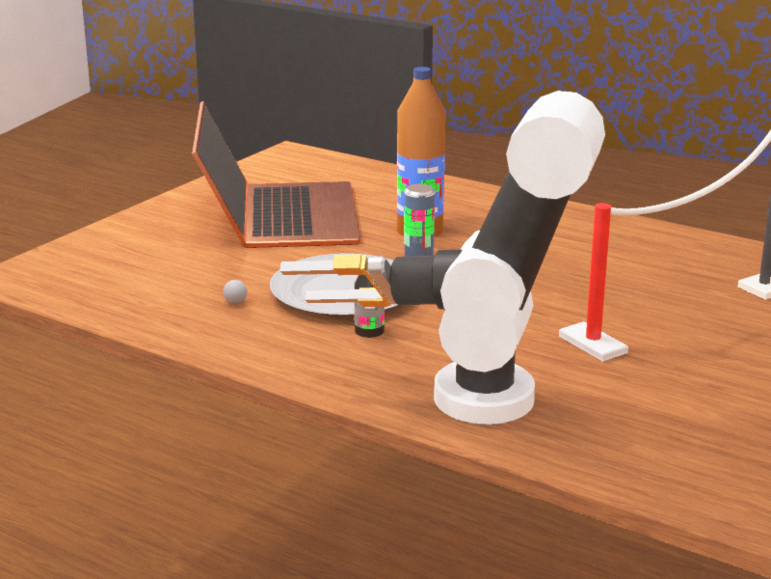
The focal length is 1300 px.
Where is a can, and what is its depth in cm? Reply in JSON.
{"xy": [419, 220], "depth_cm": 228.3}
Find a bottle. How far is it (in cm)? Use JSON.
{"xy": [421, 145], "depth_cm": 235.2}
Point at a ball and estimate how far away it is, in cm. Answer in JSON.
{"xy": [234, 291], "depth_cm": 214.0}
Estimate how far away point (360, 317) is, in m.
2.041
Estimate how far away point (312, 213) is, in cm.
251.2
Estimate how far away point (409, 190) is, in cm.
227.5
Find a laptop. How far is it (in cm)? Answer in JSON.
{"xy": [274, 203], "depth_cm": 256.2}
